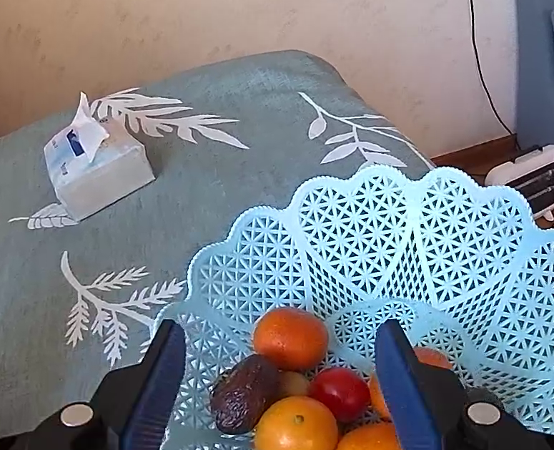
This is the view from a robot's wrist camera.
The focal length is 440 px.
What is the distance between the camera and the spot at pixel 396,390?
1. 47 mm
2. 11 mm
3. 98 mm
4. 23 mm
3.
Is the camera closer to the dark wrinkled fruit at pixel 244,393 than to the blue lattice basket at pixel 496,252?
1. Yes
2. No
1.
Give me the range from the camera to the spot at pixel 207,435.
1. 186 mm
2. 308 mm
1.
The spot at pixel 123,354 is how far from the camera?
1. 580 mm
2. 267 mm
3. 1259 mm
2.
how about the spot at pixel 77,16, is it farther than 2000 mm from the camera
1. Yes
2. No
2.
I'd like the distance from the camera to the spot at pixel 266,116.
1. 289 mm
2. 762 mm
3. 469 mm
3.
